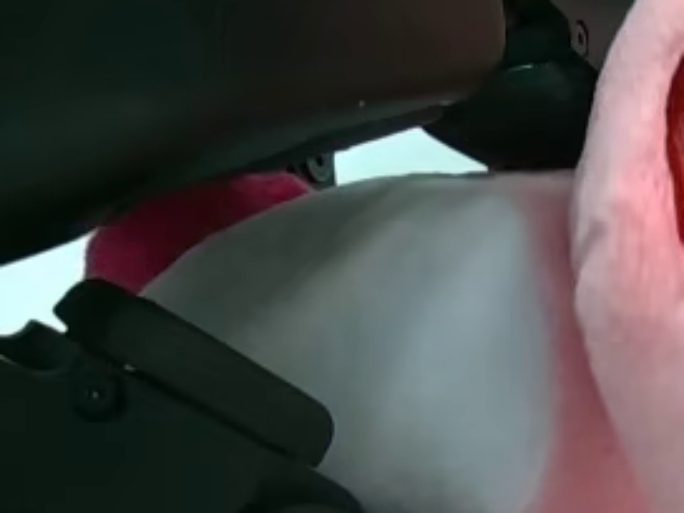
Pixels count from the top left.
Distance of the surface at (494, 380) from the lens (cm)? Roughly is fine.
9 centimeters

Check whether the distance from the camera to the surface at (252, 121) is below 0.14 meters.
Yes

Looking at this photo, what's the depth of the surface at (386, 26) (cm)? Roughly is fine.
8 centimeters

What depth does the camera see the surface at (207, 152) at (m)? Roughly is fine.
0.07 meters

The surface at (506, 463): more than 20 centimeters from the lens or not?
No

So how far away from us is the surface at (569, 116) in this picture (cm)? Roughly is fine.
12 centimeters

